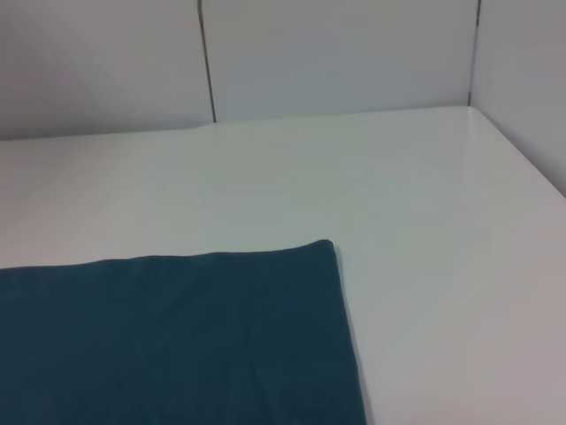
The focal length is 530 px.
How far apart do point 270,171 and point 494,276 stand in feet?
1.03

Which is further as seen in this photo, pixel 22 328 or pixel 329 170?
pixel 329 170

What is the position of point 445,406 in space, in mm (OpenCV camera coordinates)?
(96, 117, 330)

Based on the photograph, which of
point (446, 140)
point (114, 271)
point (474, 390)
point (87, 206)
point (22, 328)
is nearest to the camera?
point (474, 390)

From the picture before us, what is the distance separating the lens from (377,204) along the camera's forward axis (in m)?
0.57

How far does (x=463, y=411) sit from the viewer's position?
1.072 feet

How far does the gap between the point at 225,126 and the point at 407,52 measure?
0.29 meters

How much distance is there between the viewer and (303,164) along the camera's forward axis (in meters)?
0.69

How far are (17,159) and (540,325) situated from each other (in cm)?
69.2

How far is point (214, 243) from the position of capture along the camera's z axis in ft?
1.71

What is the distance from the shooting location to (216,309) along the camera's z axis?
1.400ft

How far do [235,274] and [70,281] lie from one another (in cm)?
14.6

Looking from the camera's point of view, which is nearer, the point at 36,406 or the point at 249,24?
the point at 36,406

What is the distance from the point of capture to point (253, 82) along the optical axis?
0.79 meters

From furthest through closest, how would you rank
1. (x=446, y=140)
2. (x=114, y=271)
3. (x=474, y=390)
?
(x=446, y=140), (x=114, y=271), (x=474, y=390)

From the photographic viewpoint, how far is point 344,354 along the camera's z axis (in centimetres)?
37.6

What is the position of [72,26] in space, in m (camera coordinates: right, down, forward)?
(-0.298, -0.260, 0.747)

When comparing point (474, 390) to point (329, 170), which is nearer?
point (474, 390)

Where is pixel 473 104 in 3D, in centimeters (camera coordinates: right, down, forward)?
(28.9, -17.3, 84.1)

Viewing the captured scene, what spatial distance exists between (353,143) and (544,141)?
0.24 m

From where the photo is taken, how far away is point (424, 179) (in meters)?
0.63

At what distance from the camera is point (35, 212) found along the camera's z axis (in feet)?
2.00

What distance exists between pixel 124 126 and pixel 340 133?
1.069ft
